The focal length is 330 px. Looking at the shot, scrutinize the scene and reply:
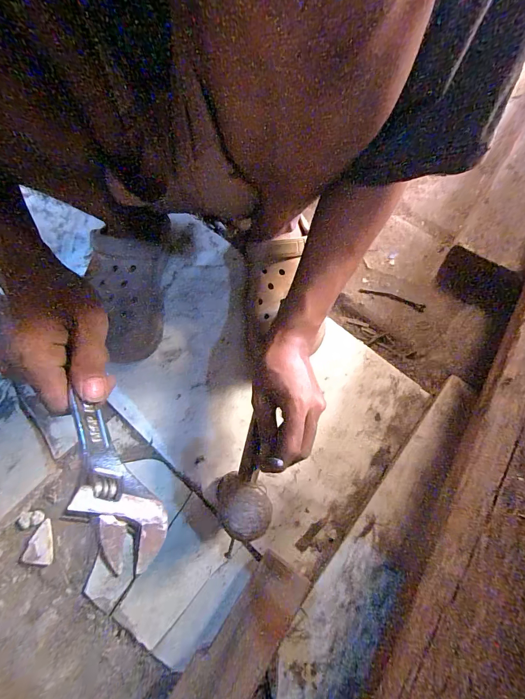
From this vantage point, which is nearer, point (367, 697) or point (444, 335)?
point (367, 697)

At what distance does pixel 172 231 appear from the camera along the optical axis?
0.556 meters

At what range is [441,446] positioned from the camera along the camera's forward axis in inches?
17.00

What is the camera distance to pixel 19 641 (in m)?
0.364

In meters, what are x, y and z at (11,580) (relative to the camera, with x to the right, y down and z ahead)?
(-0.294, 0.270, 0.386)

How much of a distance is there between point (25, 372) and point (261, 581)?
1.385 feet

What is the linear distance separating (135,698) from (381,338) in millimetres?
526

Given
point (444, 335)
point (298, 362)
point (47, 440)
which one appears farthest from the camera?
point (444, 335)

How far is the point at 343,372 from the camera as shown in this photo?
0.483m

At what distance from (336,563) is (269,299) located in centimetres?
33.0

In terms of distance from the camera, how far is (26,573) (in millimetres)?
387

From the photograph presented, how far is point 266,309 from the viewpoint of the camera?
0.434 meters

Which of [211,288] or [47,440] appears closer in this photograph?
[47,440]

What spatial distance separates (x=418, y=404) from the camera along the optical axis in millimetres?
460

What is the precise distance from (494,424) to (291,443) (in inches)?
6.40

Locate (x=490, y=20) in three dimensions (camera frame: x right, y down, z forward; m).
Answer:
(0.150, -0.216, 0.217)

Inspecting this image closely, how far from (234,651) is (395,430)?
31.3 cm

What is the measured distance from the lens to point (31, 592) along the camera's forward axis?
380 millimetres

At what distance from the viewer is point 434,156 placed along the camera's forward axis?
0.270 meters

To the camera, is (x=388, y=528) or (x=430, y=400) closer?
(x=388, y=528)

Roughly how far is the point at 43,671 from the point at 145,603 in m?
0.123

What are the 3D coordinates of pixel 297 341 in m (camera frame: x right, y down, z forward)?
(0.036, -0.009, 0.343)

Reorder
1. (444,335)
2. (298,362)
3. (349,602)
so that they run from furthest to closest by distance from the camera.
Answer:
(444,335) > (349,602) > (298,362)
